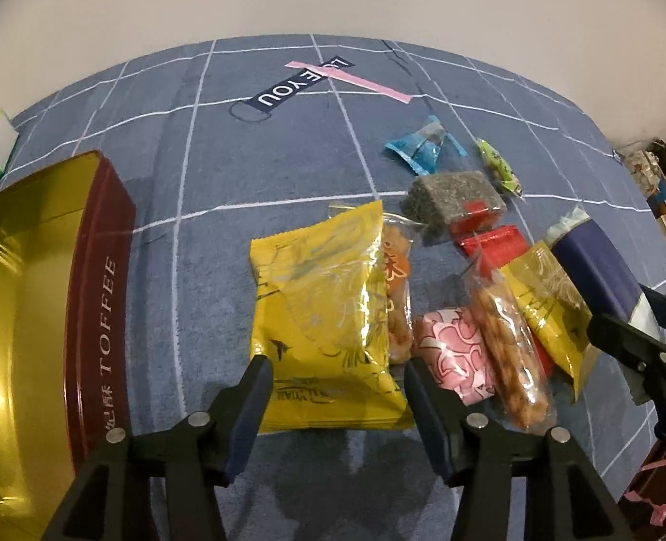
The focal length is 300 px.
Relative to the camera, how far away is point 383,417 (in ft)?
0.345

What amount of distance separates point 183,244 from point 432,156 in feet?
0.564

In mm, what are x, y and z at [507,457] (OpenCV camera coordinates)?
(44, 46, 54)

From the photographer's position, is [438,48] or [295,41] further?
[438,48]

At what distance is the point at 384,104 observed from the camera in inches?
9.33

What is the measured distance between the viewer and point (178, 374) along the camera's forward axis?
12.4 cm

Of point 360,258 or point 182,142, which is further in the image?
point 182,142

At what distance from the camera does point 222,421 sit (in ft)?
0.237

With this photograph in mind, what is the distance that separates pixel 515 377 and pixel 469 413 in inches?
2.10

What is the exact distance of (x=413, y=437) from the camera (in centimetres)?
12.6

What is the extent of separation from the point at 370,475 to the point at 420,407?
0.194 ft

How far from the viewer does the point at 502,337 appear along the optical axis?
117mm

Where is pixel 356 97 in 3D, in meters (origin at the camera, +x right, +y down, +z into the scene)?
(0.021, -0.158, 0.237)

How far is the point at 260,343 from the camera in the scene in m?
0.121

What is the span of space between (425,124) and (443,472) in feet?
0.842

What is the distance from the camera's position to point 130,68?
242 mm

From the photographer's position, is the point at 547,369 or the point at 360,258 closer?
the point at 360,258

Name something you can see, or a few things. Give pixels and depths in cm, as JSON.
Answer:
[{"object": "large yellow snack bag", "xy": [324, 316], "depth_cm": 11.1}, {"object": "grey block", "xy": [450, 200], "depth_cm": 16.0}, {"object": "red packet", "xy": [493, 248], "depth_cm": 16.9}, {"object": "smaller yellow bag", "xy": [551, 316], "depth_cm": 13.4}, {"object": "pink packet", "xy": [454, 350], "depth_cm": 12.3}, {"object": "blue checked cloth", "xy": [246, 166], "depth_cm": 18.4}]
